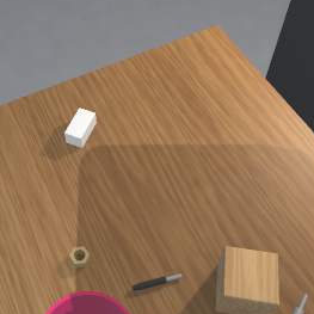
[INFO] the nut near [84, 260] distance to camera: 21.4 inches
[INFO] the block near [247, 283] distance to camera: 19.6 inches
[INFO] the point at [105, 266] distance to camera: 21.7 inches
